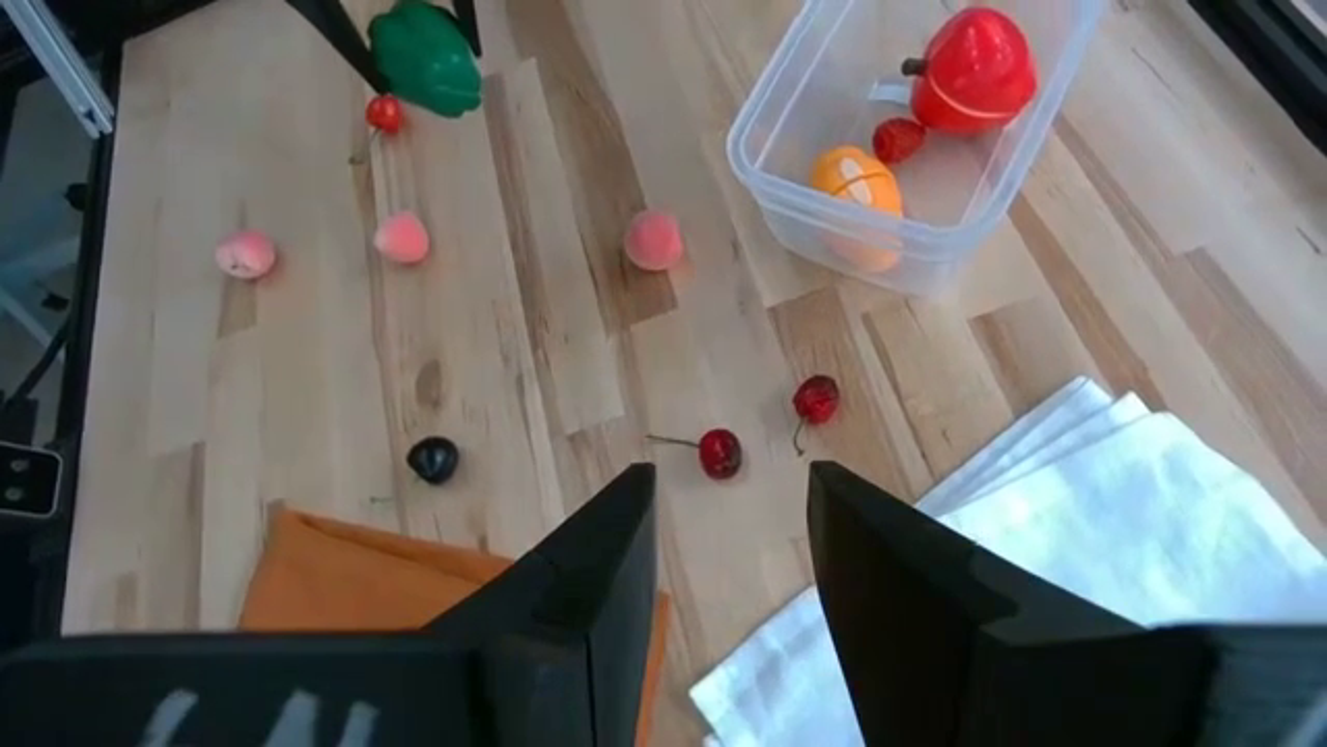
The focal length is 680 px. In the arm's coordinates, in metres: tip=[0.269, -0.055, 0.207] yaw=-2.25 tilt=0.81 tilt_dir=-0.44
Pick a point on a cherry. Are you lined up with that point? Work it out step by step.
Cherry: pixel (720, 447)
Spot straight below the gripper: (815, 608)
Offset right in the picture ≈ -0.038 m
Offset up in the picture ≈ 0.072 m
Picture right, in the arm's axes = (cos(yaw), sin(yaw)) = (cos(-2.25), sin(-2.25)) = (-0.628, -0.778)
Picture up, in the arm's axes = (-sin(yaw), cos(yaw)) = (0.778, -0.628)
Move = offset right · picture right + offset up · picture up = -0.038 · (-0.628, -0.778) + 0.072 · (0.778, -0.628) = (0.080, -0.016) m
Target = tip + move = (0.269, -0.055) + (0.080, -0.016) = (0.349, -0.071) m
Distance to move = √(0.080² + (-0.016)²) = 0.082 m
Lined up (within 0.02 m)? 0.082 ≥ 0.02, so no
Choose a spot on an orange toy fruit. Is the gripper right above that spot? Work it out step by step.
Orange toy fruit: pixel (851, 175)
Spot straight below the gripper: (815, 608)
Offset right in the picture ≈ 0.036 m
Offset up in the picture ≈ 0.200 m
Picture right, in the arm's axes = (cos(yaw), sin(yaw)) = (cos(-2.25), sin(-2.25)) = (-0.628, -0.778)
Picture up, in the arm's axes = (-sin(yaw), cos(yaw)) = (0.778, -0.628)
Move = offset right · picture right + offset up · picture up = 0.036 · (-0.628, -0.778) + 0.200 · (0.778, -0.628) = (0.133, -0.154) m
Target = tip + move = (0.269, -0.055) + (0.133, -0.154) = (0.402, -0.209) m
Distance to move = √(0.133² + (-0.154)²) = 0.203 m
Lined up (within 0.02 m)? 0.203 ≥ 0.02, so no
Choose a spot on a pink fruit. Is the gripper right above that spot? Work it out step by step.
Pink fruit: pixel (245, 252)
Spot straight below the gripper: (815, 608)
Offset right in the picture ≈ -0.343 m
Offset up in the picture ≈ 0.222 m
Picture right, in the arm's axes = (cos(yaw), sin(yaw)) = (cos(-2.25), sin(-2.25)) = (-0.628, -0.778)
Picture up, in the arm's axes = (-sin(yaw), cos(yaw)) = (0.778, -0.628)
Move = offset right · picture right + offset up · picture up = -0.343 · (-0.628, -0.778) + 0.222 · (0.778, -0.628) = (0.388, 0.127) m
Target = tip + move = (0.269, -0.055) + (0.388, 0.127) = (0.657, 0.072) m
Distance to move = √(0.388² + 0.127²) = 0.408 m
Lined up (within 0.02 m)? 0.408 ≥ 0.02, so no
